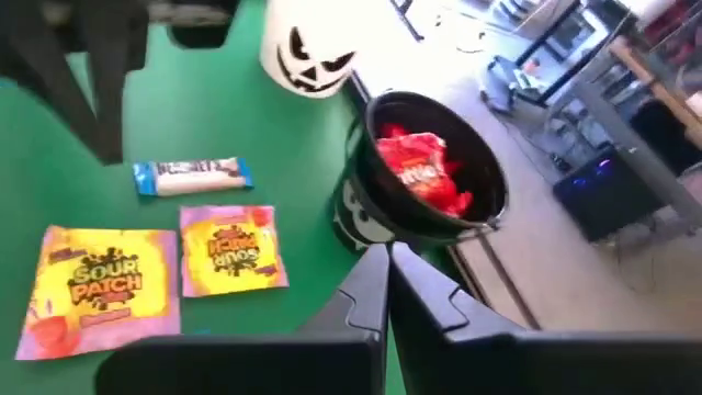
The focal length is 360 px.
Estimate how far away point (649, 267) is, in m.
2.666
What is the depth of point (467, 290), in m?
0.377
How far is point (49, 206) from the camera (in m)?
0.242
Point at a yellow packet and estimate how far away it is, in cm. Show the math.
Position in the image: (233, 262)
Endpoints: (184, 252), (278, 246)
Span in pixels = sqrt((278 - 184)^2 + (252 - 246)^2) = 94 px
Real span ≈ 7.2 cm
Depth = focal length * real span / span in pixels = 360 * 7.2 / 94 = 27.6 cm
